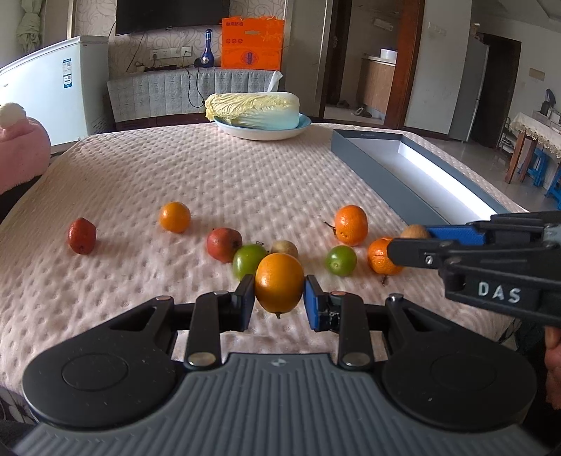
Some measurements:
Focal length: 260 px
What distance is the pale blue plate at (263, 132) from the camera at? No need to be exact. Use a full sentence. From the lens, the pale blue plate at (263, 132) is about 45cm away.
I need the actual distance from the tangerine at (380, 261) to the pale blue plate at (263, 132), not the on-screen one. No need to be exact. Use a full sentence. The pale blue plate at (263, 132) lies at a distance from the tangerine at (380, 261) of about 33cm.
How far apart are point (94, 221) and point (420, 66) in real space, point to point? No need to be exact. Tell me briefly. Straight-line distance, point (94, 221) to point (420, 66): 298cm.
Point (351, 107) or the tangerine at (380, 261), farther from camera? Use a full sentence. Comparing how far point (351, 107) and the tangerine at (380, 261) are from the camera, the farther is point (351, 107).
How far from point (350, 27) is point (417, 189)? No need to be exact. Tell me briefly. Taking depth into account, point (417, 189) and point (350, 27) are 356cm apart.
Of the two, point (420, 66) and point (489, 249), which is closest to the camera? Use a full sentence. Checking point (420, 66) against point (489, 249), the one with less depth is point (489, 249).
